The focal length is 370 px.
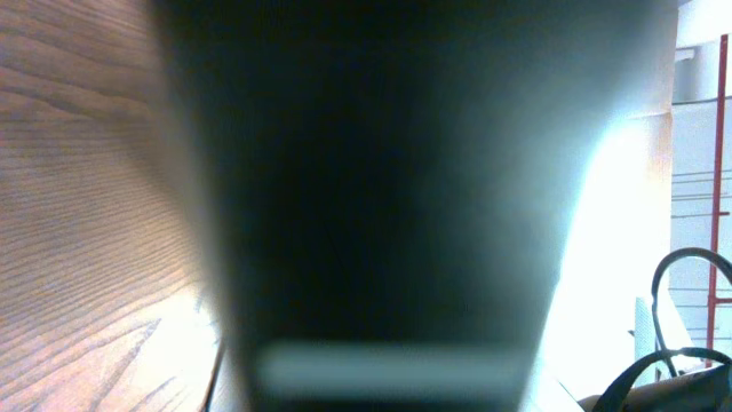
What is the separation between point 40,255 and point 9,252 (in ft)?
0.06

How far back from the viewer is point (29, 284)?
237 millimetres

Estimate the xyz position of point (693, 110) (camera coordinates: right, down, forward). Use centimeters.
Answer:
(259.8, -77.2, 293.9)

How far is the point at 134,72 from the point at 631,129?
0.92 m

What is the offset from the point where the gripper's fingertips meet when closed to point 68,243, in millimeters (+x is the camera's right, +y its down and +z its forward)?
(-216, -8, 170)

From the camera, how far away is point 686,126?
2.99 m

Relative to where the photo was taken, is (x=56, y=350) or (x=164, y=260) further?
(x=164, y=260)

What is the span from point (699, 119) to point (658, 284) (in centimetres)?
364.4

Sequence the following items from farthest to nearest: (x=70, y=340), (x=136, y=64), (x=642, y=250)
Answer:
(x=642, y=250), (x=136, y=64), (x=70, y=340)

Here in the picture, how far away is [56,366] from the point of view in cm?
25.0

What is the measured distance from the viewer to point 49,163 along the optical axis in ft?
0.84

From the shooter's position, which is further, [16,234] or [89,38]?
[89,38]

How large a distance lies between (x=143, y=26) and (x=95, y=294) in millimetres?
253

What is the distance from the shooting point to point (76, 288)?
0.27 meters

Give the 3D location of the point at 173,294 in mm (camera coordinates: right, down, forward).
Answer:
(-196, 88, 369)

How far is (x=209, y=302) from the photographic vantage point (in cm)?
43.1

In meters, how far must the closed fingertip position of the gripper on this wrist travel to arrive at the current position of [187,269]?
0.36

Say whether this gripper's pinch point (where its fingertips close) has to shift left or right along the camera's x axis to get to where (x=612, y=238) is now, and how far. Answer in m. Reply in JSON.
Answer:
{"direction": "right", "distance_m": 0.554}

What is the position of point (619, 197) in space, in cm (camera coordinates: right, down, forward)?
(56.0, -2.1, 82.3)

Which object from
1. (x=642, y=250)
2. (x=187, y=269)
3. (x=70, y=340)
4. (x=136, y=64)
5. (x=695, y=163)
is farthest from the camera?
(x=695, y=163)

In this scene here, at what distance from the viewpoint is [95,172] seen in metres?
0.29

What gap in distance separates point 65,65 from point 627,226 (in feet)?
3.27

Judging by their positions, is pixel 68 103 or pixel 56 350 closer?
pixel 56 350

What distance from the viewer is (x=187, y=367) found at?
380 mm

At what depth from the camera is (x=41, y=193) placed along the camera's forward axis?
9.82 inches

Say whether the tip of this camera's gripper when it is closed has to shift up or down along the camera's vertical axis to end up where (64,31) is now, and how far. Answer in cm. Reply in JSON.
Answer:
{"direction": "up", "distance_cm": 16.5}

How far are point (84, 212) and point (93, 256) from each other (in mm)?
35
